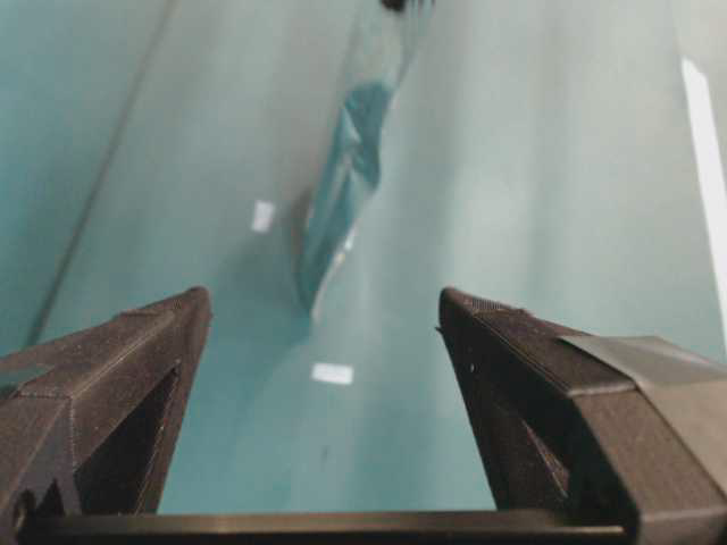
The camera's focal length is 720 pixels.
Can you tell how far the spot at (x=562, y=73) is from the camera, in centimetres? approximately 44.1 centimetres
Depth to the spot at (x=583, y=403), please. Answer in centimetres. approximately 8.7 centimetres
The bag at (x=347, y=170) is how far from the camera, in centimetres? approximately 37.2 centimetres
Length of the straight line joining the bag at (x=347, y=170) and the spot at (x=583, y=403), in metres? approximately 0.294 metres
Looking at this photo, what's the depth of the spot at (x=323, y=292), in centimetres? approximately 33.6 centimetres
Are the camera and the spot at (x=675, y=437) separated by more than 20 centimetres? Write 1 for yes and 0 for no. 0
